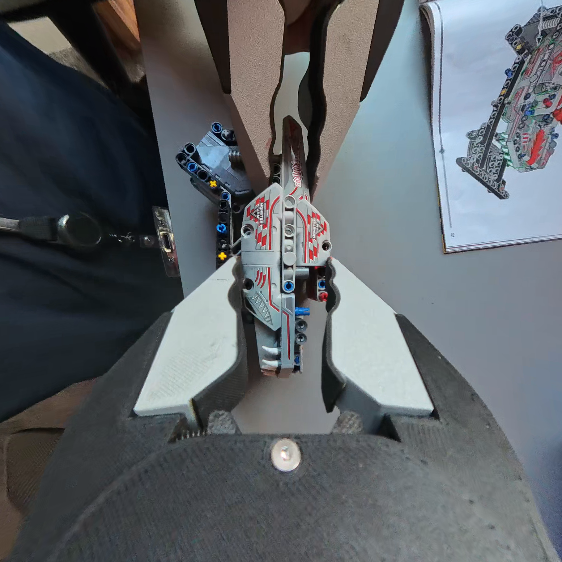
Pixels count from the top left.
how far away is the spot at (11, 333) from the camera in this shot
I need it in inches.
around 6.7 in
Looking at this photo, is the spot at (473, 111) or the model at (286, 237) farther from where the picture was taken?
the spot at (473, 111)
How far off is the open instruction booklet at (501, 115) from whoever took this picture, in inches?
around 7.4 in
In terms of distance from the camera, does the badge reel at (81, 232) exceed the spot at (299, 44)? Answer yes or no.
yes
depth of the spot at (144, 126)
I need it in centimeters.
around 25.9 cm
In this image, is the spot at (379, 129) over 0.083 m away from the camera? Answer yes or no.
yes
